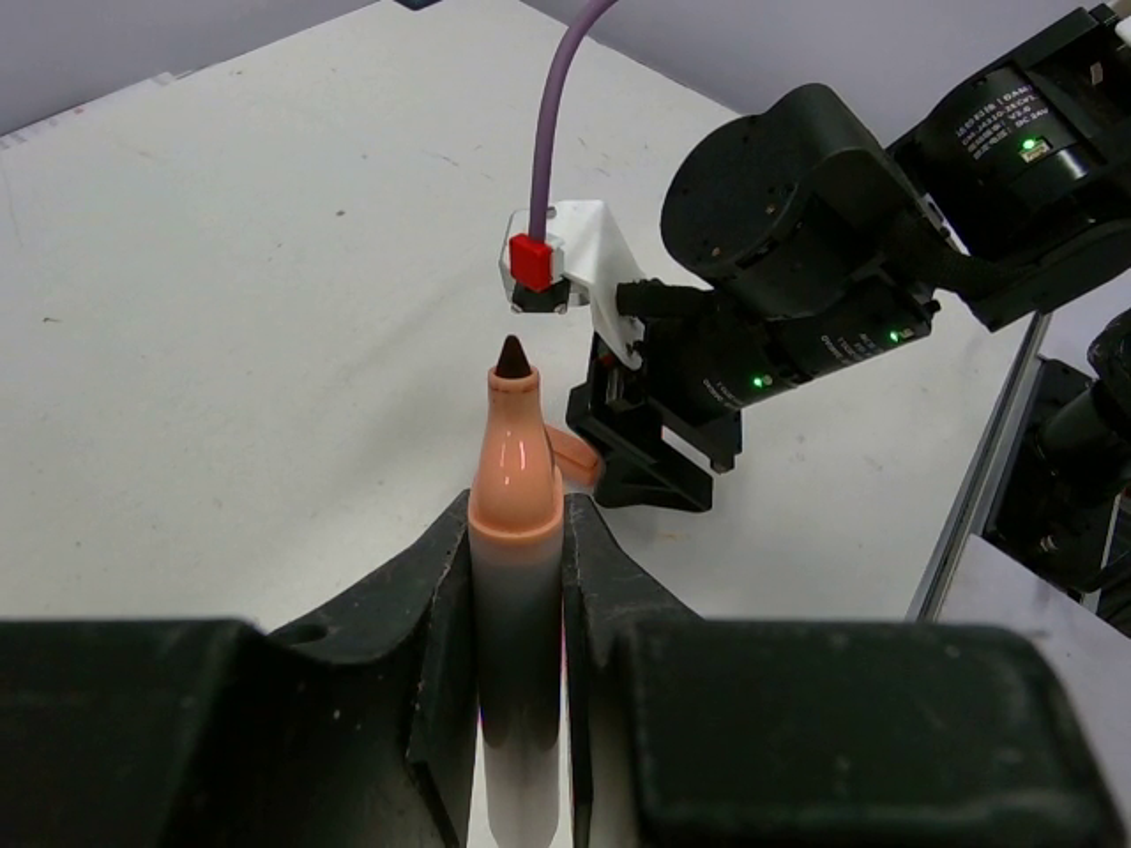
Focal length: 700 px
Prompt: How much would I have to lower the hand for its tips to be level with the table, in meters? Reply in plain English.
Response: The tips are 0.234 m up.

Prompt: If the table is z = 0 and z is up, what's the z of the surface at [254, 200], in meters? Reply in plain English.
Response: Its height is 0.000 m.

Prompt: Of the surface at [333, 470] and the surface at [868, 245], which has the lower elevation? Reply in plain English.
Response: The surface at [333, 470] is lower.

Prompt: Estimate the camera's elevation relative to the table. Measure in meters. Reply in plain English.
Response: The camera is at 0.366 m.

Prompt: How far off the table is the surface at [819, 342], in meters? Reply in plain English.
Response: Its height is 0.170 m.

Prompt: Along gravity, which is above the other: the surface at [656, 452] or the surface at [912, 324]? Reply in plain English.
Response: The surface at [912, 324] is higher.

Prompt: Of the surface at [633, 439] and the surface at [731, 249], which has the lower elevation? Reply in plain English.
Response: It's the surface at [633, 439].

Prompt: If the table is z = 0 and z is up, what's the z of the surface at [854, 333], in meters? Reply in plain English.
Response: It's 0.179 m up.

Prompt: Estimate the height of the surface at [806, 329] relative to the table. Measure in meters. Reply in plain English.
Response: It's 0.173 m up.

